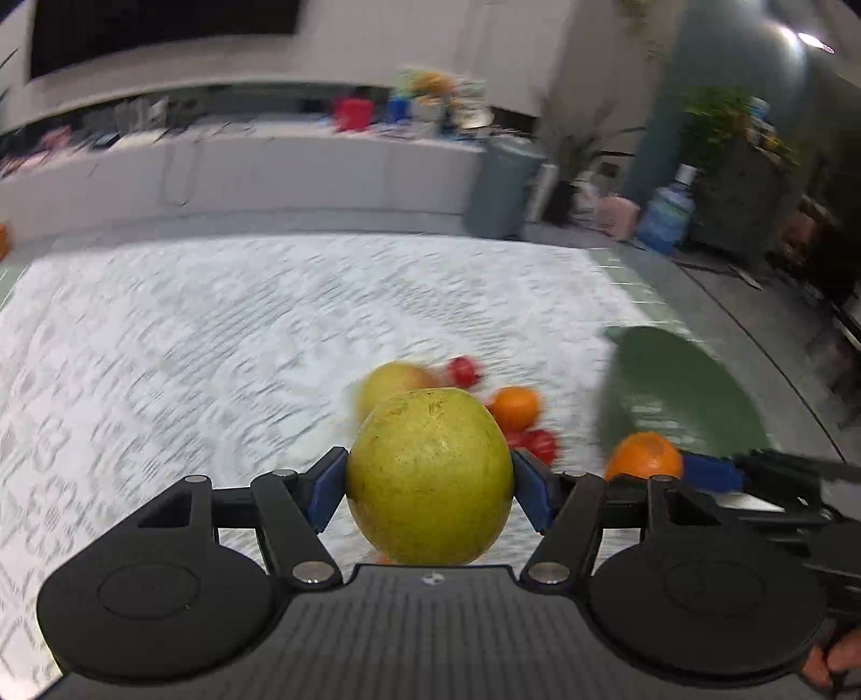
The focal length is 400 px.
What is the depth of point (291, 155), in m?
1.289
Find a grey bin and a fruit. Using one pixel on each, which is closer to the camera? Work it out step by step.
Grey bin: at (512, 161), depth ~ 136.1 cm
Fruit: at (429, 465), depth ~ 12.3 cm
Compare the depths: 12.3 < 136.1
Closer: fruit
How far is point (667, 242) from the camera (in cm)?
210.2
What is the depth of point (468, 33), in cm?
132.8
